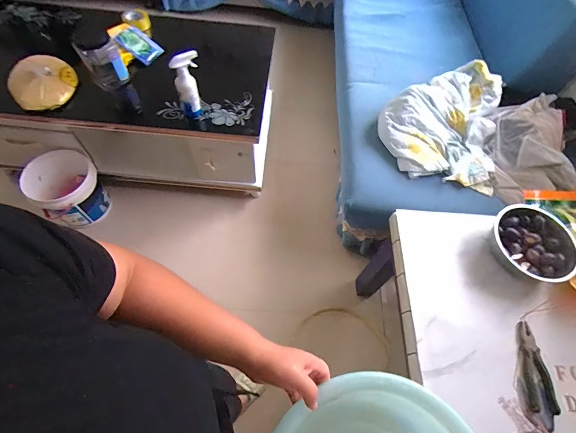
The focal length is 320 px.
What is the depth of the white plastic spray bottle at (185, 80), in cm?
110.6
